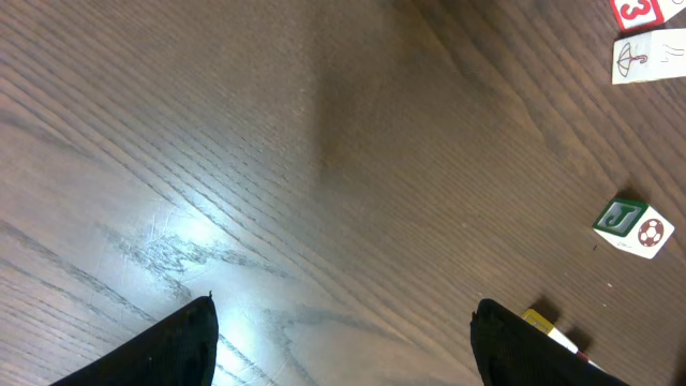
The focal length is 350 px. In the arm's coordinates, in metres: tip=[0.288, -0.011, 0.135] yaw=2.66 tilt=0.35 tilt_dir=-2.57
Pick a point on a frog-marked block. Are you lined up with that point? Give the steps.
Frog-marked block: at (629, 224)
Spot straight below the gripper: (306, 209)
Gap right in the picture ≈ 0.232 m
Gap up in the picture ≈ -0.010 m
Picture right, in the arm's axes = (cos(yaw), sin(yaw)) = (cos(2.66), sin(2.66)) = (-0.886, 0.463)
Picture up, in the arm's axes = (-sin(yaw), cos(yaw)) = (-0.463, -0.886)
Move = gap right · picture right + gap up · picture up = 0.232 · (-0.886, 0.463) + (-0.010) · (-0.463, -0.886) = (-0.201, 0.116) m
Target = tip + move = (0.288, -0.011) + (-0.201, 0.116) = (0.087, 0.105) m
Length of the move = √((-0.201)² + 0.116²) = 0.232 m
Lined up (within 0.02 m)? 0.232 ≥ 0.02, so no
